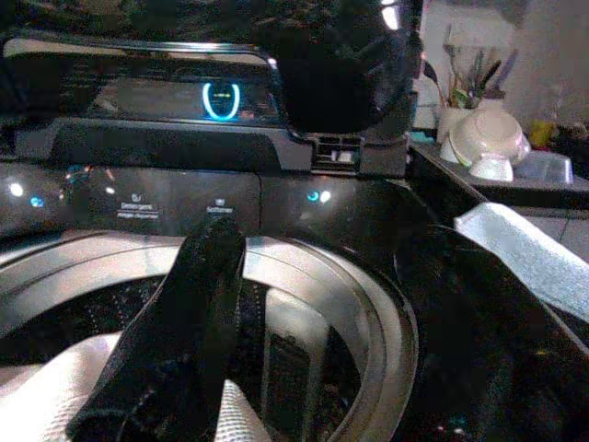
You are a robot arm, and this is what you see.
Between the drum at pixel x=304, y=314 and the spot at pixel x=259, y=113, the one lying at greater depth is the drum at pixel x=304, y=314.
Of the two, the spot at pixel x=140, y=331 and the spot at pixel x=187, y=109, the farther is the spot at pixel x=187, y=109.
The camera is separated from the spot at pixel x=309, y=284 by 17.5 inches.
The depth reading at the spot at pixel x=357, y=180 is 16.0 inches.
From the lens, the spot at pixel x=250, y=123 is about 15.2 inches away.
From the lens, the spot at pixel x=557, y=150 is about 45.0 inches away.
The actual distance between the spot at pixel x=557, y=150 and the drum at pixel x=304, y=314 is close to 43.7 inches.
